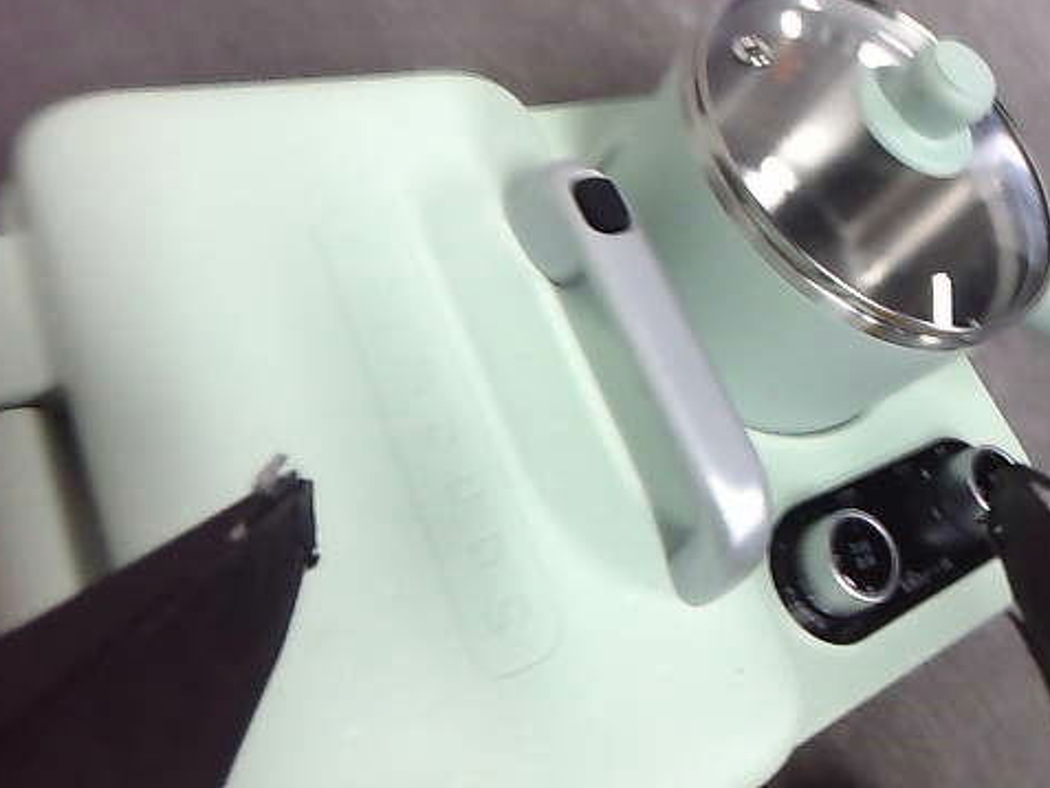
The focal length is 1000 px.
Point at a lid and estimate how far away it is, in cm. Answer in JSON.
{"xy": [870, 148], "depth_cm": 33.7}
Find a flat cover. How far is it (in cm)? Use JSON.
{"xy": [289, 324], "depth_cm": 28.2}
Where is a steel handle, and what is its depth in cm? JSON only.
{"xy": [650, 370], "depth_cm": 28.7}
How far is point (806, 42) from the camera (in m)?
0.36
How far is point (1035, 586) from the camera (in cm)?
10.9
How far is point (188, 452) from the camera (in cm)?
25.3
